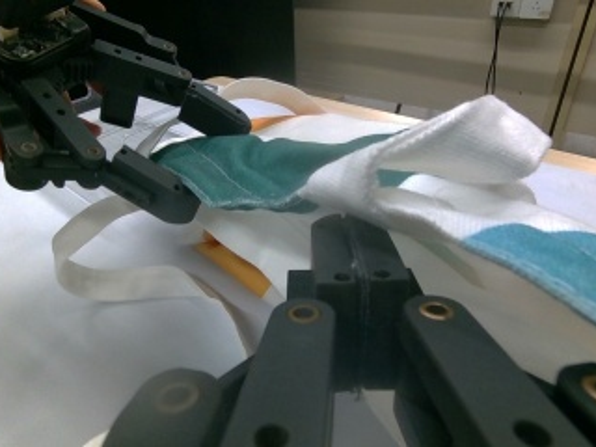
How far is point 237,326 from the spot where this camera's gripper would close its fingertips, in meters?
0.168

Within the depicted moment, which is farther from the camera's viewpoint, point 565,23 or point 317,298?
point 565,23

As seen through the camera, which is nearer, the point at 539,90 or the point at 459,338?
the point at 459,338

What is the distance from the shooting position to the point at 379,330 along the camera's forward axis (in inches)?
3.03

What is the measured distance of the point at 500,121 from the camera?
97 mm

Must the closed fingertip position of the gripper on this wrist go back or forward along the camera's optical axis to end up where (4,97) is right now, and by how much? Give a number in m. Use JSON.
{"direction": "forward", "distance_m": 0.051}

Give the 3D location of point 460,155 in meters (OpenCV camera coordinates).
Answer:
(0.040, -0.017, 0.099)

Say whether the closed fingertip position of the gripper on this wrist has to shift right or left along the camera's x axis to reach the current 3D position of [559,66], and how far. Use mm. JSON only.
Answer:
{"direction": "right", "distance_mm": 883}

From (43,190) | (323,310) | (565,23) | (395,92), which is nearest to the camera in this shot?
(323,310)

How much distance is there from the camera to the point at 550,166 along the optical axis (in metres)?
0.383

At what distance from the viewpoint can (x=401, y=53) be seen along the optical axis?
5.454ft

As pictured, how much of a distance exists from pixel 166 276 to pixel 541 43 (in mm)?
1545

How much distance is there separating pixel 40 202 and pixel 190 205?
1.035 ft

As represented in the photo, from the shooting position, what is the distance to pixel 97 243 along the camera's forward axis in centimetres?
35.0

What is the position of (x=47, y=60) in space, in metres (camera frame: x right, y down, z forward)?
(-0.114, -0.074, 0.186)

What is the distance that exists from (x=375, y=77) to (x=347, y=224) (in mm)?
1839

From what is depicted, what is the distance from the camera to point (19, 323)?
0.939 feet

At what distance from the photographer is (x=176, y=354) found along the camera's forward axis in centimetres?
25.2

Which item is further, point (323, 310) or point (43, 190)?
point (43, 190)

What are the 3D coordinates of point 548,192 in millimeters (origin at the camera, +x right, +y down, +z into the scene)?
(220, -27, 348)

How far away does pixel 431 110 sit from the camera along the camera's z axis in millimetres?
1710

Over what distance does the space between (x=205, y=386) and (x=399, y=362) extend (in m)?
0.039

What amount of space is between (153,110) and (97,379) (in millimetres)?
417

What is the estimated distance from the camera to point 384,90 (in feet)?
5.900

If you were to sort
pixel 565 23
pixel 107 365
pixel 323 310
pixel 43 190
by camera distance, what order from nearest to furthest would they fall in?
pixel 323 310
pixel 107 365
pixel 43 190
pixel 565 23

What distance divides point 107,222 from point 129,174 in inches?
4.39

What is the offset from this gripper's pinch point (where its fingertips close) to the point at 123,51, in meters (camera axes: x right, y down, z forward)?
(-0.101, -0.095, 0.097)
